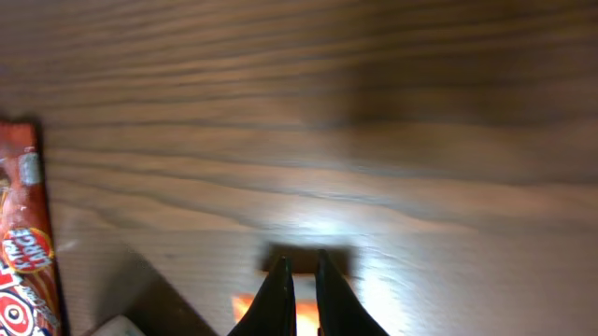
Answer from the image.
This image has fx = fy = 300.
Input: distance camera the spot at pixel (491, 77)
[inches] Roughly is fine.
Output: 5 in
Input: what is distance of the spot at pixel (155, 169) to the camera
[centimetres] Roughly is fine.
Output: 17 cm
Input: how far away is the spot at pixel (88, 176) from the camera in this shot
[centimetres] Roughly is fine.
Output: 18 cm
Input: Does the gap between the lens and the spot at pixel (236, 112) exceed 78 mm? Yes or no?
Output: yes
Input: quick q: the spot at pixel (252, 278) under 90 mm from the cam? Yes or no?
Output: no
